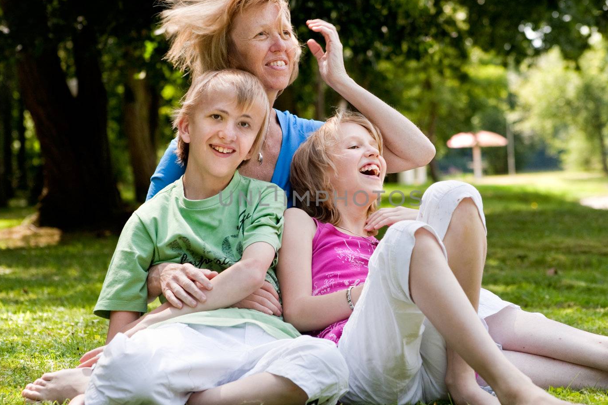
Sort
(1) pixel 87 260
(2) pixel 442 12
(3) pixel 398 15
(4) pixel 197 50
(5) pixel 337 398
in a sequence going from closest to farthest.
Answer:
(5) pixel 337 398, (4) pixel 197 50, (1) pixel 87 260, (3) pixel 398 15, (2) pixel 442 12

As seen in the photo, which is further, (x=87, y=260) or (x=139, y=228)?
(x=87, y=260)

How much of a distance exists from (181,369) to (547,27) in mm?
10329

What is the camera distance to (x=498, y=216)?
12.4 m

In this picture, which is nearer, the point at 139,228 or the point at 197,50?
the point at 139,228

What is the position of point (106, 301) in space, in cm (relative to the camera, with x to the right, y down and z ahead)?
(-78, 39, 284)

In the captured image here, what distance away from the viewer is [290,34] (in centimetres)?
354

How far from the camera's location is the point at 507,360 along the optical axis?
232 centimetres

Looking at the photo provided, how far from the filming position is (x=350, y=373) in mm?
2635

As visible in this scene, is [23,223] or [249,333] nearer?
[249,333]

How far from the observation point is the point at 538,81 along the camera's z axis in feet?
116

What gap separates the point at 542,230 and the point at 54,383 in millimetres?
8427

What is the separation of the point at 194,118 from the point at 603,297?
371 centimetres

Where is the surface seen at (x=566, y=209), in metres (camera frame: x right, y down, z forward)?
(4.97, 0.14, 13.38)

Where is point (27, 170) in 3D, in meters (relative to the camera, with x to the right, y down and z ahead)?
(-10.76, -1.24, 27.85)

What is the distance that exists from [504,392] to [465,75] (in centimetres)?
1471

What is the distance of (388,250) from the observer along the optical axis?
7.92ft

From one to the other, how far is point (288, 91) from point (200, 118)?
9.38 m

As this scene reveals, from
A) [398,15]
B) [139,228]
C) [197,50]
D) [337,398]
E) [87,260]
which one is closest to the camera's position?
[337,398]

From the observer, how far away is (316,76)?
49.8ft

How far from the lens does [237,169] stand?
3322 mm

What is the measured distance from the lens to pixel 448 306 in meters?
2.35

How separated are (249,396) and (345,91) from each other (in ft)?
5.05
